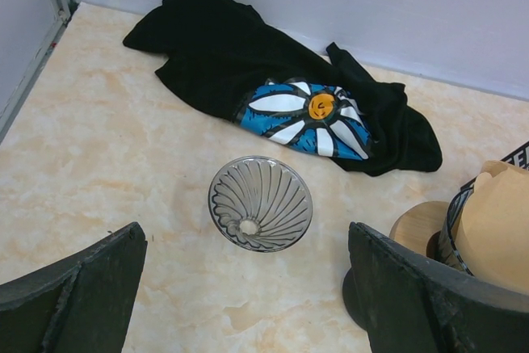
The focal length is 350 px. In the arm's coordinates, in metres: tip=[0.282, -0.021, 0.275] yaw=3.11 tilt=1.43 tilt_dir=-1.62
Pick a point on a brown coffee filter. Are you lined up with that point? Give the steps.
Brown coffee filter: pixel (519, 230)
Spot straight below the gripper: (206, 334)
Offset right in the picture ≈ 0.185 m
Offset up in the picture ≈ 0.033 m
Picture right, in the arm's axes = (cos(yaw), sin(yaw)) = (cos(3.11), sin(3.11)) = (-1.000, 0.032)
Picture up, in the arm's axes = (-sin(yaw), cos(yaw)) = (-0.032, -1.000)
Move = offset right × picture right + offset up × picture up = 0.185 × (-1.000, 0.032) + 0.033 × (-0.032, -1.000) = (-0.186, -0.027) m
Target = tip + move = (0.282, -0.021) + (-0.186, -0.027) = (0.096, -0.048) m
Distance to move = √((-0.186)² + (-0.027)²) = 0.188 m
Lined up (within 0.02 m)? 0.188 ≥ 0.02, so no
